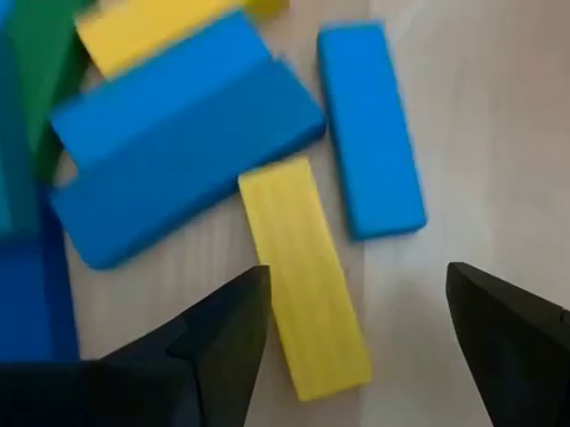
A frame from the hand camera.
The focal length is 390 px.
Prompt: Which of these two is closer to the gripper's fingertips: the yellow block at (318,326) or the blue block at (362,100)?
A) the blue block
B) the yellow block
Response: B) the yellow block

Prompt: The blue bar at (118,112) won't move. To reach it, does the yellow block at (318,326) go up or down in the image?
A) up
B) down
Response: A) up

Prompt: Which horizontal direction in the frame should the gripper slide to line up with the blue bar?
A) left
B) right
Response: A) left

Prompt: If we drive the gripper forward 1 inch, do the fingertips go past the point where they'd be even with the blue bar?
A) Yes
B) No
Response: B) No

